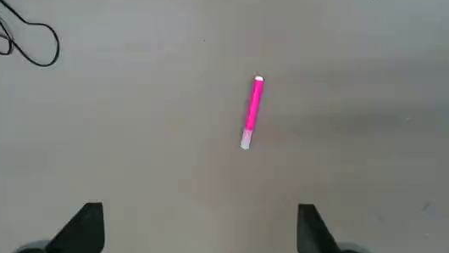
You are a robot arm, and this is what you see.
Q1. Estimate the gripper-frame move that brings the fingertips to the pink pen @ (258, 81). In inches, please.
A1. Right 2.7 inches; up 1.3 inches; forward 16.8 inches

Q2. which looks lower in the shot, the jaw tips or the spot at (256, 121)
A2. The jaw tips

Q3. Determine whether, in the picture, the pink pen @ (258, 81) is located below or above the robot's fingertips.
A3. Above

